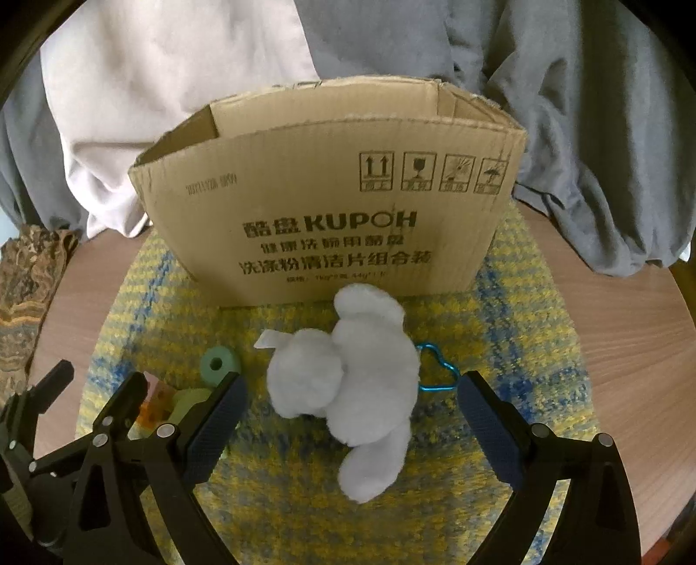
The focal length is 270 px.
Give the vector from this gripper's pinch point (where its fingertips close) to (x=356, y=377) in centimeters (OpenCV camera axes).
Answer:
(0.1, 0.5, 0.6)

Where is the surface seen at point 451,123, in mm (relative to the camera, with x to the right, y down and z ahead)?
(46, -81, 99)

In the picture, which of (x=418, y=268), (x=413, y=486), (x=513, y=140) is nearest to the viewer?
(x=513, y=140)

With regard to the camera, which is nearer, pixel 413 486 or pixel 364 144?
pixel 364 144

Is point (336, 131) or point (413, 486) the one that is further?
point (413, 486)

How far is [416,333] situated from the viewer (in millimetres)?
205

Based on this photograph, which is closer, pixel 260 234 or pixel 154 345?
pixel 260 234

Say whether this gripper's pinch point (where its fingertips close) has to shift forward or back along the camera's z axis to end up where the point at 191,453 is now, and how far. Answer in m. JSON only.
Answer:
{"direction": "back", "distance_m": 0.071}

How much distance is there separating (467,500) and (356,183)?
0.679 feet

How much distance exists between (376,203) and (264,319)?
138 millimetres

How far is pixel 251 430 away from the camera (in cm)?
16.7

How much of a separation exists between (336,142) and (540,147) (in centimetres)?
34.7

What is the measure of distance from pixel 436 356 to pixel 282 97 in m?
0.264

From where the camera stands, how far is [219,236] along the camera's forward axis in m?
0.152

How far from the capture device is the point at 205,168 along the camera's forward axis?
0.112 m

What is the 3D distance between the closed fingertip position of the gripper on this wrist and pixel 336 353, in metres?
0.016

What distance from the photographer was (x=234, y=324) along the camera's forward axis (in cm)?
21.8

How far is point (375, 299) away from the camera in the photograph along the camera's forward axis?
0.595ft

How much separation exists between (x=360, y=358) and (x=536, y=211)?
1.121 feet

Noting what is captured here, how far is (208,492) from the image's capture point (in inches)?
5.38

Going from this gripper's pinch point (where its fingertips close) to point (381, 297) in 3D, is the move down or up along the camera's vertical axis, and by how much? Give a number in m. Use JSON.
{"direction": "up", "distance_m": 0.037}

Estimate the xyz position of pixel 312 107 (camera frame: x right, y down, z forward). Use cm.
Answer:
(-3.8, -18.0, 20.4)

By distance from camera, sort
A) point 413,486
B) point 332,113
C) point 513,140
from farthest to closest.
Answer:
point 332,113 > point 413,486 > point 513,140

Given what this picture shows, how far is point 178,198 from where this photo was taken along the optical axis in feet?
0.405

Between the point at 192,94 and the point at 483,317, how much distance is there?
0.442m

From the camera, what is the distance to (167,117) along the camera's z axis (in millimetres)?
245

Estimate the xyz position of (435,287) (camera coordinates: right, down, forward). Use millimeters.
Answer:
(68, -9, 212)
